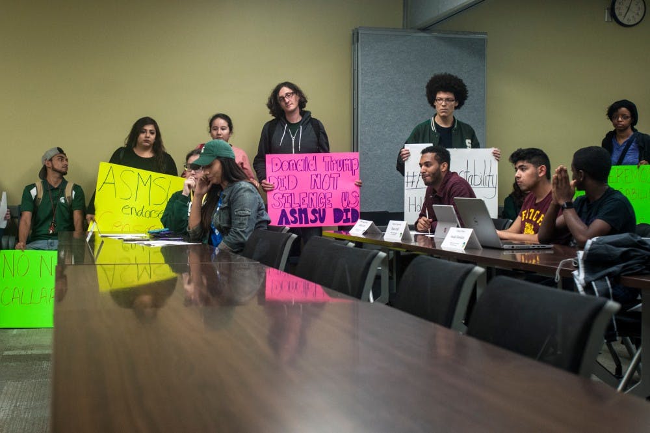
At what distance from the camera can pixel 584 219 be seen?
347 centimetres

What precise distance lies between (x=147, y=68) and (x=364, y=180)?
94.5 inches

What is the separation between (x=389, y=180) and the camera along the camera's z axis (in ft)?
23.9

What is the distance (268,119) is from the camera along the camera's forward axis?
23.5 feet

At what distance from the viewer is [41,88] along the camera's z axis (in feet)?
21.8

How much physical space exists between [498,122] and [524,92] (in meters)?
0.46

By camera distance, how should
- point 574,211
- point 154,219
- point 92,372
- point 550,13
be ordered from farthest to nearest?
point 550,13 → point 154,219 → point 574,211 → point 92,372

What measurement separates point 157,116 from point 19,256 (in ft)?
7.24

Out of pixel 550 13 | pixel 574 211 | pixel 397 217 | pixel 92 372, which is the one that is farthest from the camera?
pixel 550 13

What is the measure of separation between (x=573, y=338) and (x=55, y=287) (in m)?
1.45

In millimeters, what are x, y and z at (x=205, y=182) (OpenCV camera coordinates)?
(-712, -201, 4215)

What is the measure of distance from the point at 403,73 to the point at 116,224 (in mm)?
3448

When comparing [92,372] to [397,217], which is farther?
[397,217]

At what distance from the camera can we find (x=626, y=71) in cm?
805

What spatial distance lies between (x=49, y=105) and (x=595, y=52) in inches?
230

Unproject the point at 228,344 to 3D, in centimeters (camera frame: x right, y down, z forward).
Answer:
(-17, 22, 124)

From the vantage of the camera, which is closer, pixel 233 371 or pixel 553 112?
pixel 233 371

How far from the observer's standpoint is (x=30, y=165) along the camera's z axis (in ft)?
21.7

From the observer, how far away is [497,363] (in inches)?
43.5

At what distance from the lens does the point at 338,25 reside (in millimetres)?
7297

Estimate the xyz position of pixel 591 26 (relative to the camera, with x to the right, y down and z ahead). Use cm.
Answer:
(299, -213, 798)

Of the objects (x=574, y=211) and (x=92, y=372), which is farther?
(x=574, y=211)

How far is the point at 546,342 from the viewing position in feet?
4.32
